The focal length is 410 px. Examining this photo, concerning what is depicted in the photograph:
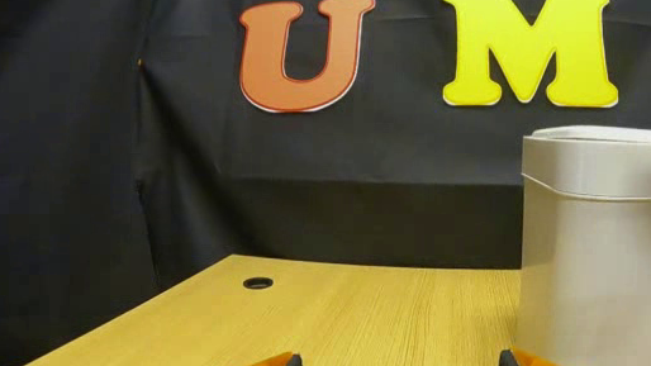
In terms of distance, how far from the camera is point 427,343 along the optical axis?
41.5 centimetres

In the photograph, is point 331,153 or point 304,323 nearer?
point 304,323

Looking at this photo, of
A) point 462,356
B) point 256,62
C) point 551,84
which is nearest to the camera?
point 462,356

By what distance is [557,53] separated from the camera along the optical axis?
0.664 meters

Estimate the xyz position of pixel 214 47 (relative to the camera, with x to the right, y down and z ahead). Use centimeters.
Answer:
(-25.5, -33.4, 82.7)

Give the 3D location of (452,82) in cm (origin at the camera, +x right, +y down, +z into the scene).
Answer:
(23.1, -21.5, 70.7)

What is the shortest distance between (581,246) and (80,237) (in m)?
0.896

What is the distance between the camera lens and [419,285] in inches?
23.73

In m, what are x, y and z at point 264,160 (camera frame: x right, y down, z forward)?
(-0.124, -0.052, 0.805)

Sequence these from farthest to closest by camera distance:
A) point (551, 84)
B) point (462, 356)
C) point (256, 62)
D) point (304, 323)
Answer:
point (256, 62) > point (551, 84) > point (304, 323) > point (462, 356)

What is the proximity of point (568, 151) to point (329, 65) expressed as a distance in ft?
2.002

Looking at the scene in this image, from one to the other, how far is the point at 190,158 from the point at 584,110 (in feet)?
2.704

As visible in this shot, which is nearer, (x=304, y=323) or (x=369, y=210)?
(x=304, y=323)

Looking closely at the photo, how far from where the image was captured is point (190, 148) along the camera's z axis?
849 mm

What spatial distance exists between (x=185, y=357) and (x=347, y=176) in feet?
1.577

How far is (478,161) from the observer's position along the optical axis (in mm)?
695

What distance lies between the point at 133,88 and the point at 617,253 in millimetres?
976

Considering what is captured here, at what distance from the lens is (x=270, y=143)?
2.627 ft

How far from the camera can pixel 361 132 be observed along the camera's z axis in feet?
2.473

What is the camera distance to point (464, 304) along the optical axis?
1.692 ft

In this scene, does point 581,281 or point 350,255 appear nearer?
point 581,281

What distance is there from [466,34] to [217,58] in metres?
0.520

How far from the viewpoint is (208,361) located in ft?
1.273
